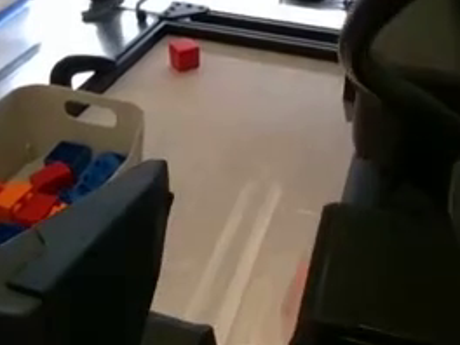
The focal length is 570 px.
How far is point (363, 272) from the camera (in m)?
0.147
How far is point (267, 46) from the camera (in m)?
0.795
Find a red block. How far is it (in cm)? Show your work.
Location: (53, 180)
Opposite edges: (34, 189), (70, 169)
Span in the image = √((70 - 34)² + (189 - 169)²) = 41 px
True span ≈ 3.5 cm
Depth = focal length · true span / span in the image = 570 · 3.5 / 41 = 48.7 cm
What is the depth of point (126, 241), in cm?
8.2
